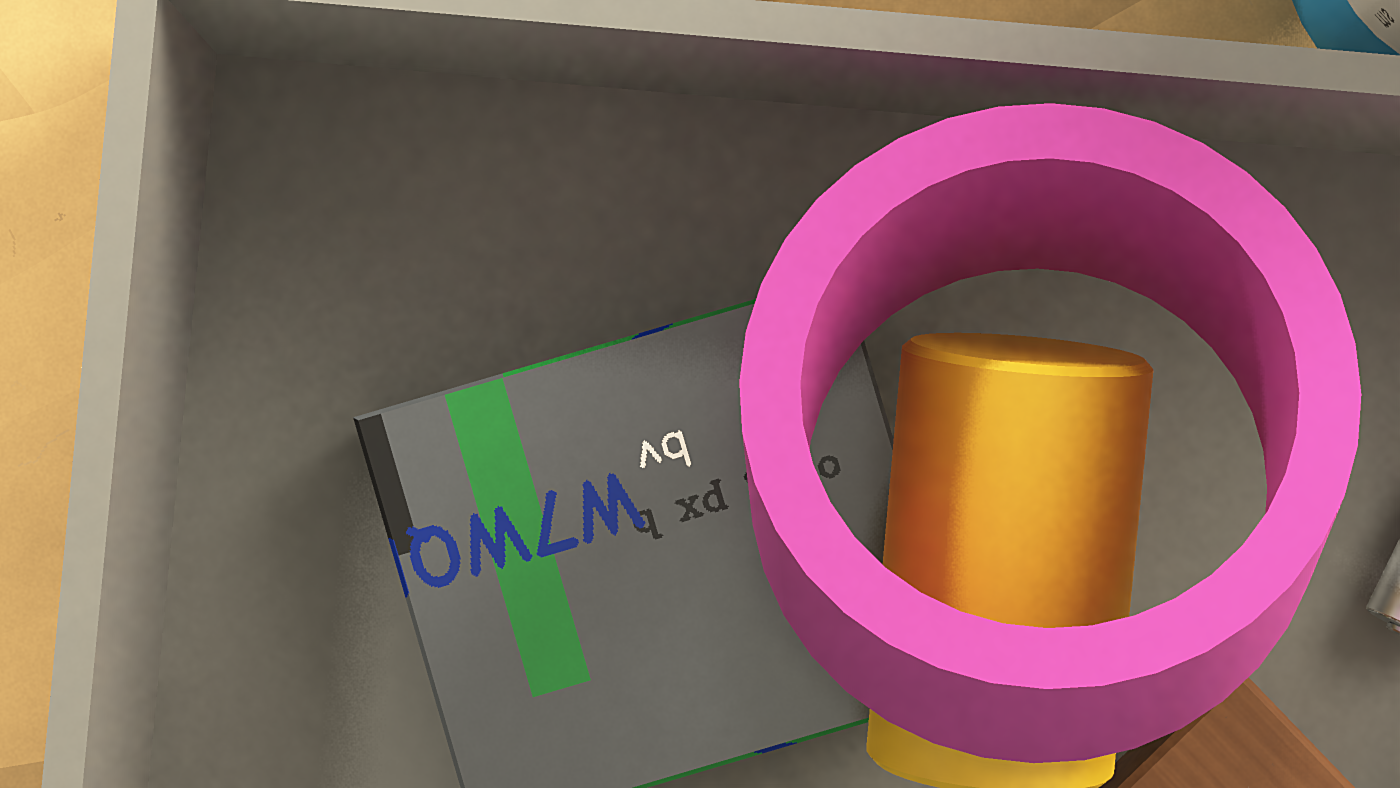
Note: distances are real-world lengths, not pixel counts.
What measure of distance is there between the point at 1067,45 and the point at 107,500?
172mm

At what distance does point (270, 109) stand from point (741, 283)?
9.2 cm

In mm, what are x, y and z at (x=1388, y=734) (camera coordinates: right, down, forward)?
(125, 62, 654)

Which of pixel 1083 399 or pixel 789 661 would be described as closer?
pixel 1083 399

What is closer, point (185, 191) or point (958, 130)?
point (958, 130)

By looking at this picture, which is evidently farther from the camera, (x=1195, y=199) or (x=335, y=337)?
(x=335, y=337)

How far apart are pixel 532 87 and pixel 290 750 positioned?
128 mm

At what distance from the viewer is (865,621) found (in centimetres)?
54.1

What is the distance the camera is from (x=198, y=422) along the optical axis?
657 mm

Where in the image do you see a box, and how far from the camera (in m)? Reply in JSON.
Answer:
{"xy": [613, 559], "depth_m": 0.629}

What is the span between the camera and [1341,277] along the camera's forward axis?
0.658 meters

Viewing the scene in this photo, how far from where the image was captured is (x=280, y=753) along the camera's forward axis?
65.4cm

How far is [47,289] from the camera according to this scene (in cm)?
66.1

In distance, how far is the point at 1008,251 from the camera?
23.69 inches

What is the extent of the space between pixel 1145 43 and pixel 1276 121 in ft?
0.166

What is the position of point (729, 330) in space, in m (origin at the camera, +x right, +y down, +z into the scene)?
(0.005, -0.011, 0.631)

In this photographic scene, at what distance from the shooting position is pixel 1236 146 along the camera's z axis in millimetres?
659

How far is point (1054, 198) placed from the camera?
58.0 cm
